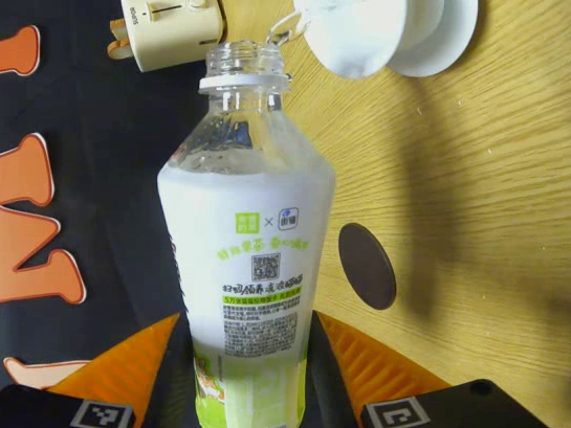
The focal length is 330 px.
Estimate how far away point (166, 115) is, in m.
0.623
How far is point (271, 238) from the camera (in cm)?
8.9
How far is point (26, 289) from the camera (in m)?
0.493
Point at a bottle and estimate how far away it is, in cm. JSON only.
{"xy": [246, 181], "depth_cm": 8.4}
